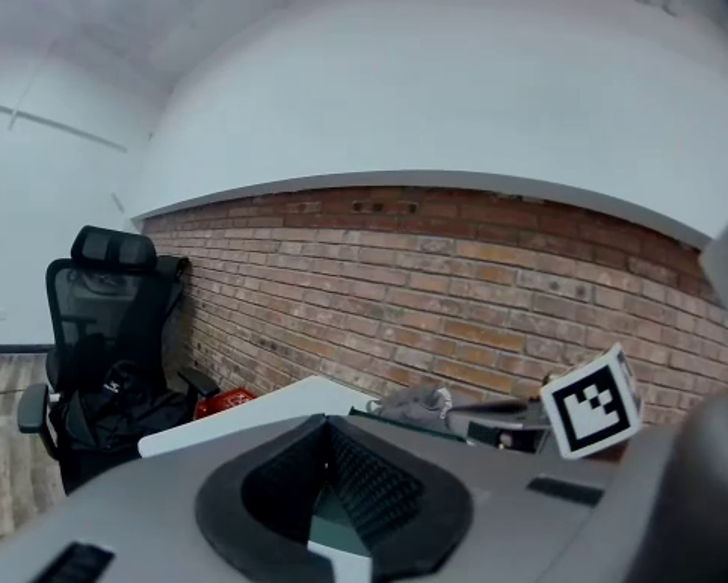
How far off is point (384, 405) from point (382, 311)? [centimetres]

28.7

For this image, is point (385, 259) less than 41 centimetres away from the camera?

no

Estimate the camera's range to point (382, 311). [centimetres]

73.5

